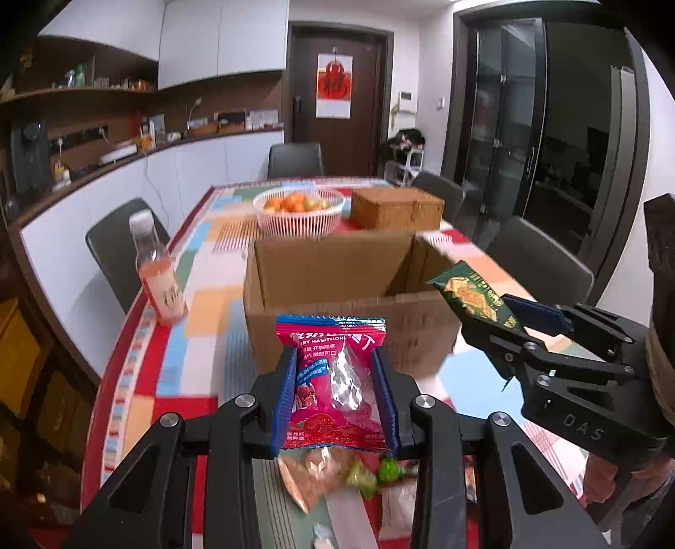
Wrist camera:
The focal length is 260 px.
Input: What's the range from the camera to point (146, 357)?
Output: 0.327 m.
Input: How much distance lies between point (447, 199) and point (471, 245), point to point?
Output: 0.280 m.
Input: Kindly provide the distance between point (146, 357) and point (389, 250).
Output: 0.417 m.
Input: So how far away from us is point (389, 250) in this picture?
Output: 0.365 m.
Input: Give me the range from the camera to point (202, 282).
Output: 0.491 m.
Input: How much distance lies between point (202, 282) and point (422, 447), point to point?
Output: 0.526 m.
